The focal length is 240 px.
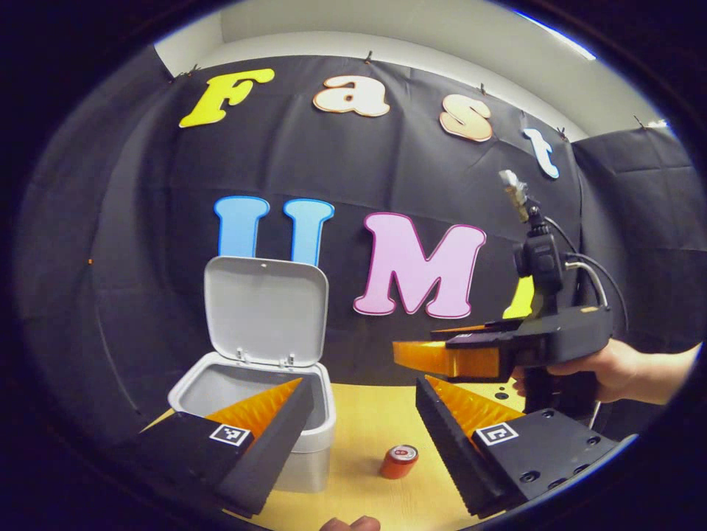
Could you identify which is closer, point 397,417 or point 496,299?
point 397,417

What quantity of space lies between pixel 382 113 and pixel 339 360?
2.974ft

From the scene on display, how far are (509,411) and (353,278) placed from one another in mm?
584

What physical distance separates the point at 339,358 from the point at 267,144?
78.1cm

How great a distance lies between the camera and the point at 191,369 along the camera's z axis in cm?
27.8

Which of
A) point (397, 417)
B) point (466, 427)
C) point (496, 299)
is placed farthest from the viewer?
point (496, 299)

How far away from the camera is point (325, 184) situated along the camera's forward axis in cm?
62.1

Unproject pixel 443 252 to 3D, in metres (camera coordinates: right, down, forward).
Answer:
(0.257, -0.043, 0.638)

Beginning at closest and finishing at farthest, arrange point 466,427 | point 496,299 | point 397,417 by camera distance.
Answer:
point 466,427 < point 397,417 < point 496,299

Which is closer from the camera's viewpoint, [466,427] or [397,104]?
[466,427]

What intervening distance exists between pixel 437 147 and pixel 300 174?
1.394ft

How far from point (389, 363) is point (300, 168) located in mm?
737

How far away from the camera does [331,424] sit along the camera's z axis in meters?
0.234

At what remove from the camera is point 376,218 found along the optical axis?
0.628 metres

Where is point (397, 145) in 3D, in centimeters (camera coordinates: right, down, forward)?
(12.5, -40.5, 61.0)

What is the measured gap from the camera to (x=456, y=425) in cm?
7.3

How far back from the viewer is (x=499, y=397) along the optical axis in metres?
0.603

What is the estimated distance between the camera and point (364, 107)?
0.599 meters

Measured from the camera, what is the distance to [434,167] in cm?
62.0

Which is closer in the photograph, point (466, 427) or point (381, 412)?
point (466, 427)

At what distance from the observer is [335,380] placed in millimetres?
724

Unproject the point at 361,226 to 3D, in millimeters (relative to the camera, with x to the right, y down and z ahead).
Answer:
(23, -120, 634)

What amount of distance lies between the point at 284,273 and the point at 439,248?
45.8cm
